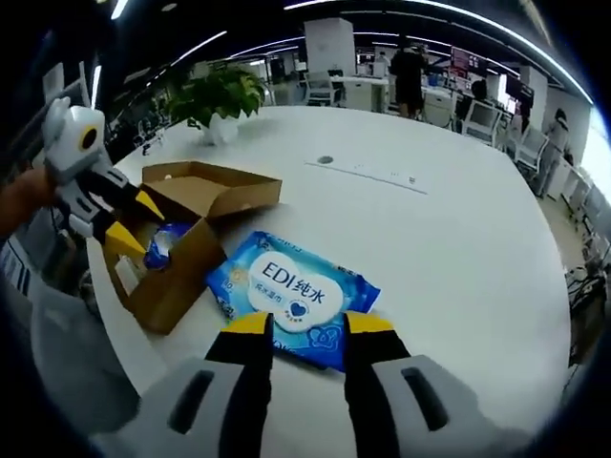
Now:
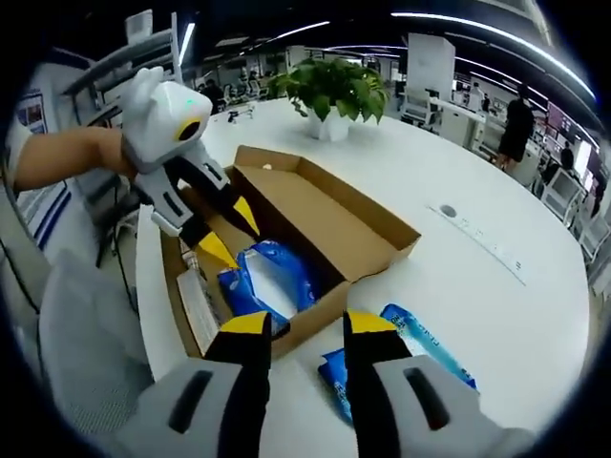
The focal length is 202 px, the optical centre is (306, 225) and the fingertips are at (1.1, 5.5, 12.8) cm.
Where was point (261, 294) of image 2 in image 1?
[163, 253]
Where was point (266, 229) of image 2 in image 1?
[172, 217]
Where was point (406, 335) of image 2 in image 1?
[271, 250]
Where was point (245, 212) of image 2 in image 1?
[147, 202]
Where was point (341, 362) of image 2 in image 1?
[219, 280]
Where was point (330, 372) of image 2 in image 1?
[213, 290]
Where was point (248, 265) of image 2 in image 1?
[156, 241]
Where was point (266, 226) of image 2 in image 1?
[172, 216]
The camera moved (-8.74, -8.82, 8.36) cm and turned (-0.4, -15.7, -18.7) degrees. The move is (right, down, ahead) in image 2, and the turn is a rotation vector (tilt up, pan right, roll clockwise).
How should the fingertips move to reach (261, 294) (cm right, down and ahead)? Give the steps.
In image 1: (163, 253)
Lens distortion: too large to triangulate
Depth ≈ 19.2 cm
Right of the camera ≈ -4.5 cm
Down from the camera ≈ 7.0 cm
From the fingertips = (right, down, depth) - fingertips = (-4.5, 7.0, 19.2) - (1.1, 5.5, 12.8) = (-5.6, 1.5, 6.4) cm
Between the fingers? no
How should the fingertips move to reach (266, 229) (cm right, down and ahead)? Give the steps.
In image 1: (172, 217)
Lens distortion: too large to triangulate
Depth ≈ 28.7 cm
Right of the camera = (x - centre x) · depth / focal length = (266 - 306) · 28.7 / 202 = -5.7 cm
Down from the camera = (y - centre y) · depth / focal length = (229 - 225) · 28.7 / 202 = 0.6 cm
From the fingertips = (right, down, depth) - fingertips = (-5.7, 0.6, 28.7) - (1.1, 5.5, 12.8) = (-6.8, -4.9, 15.9) cm
Between the fingers? no
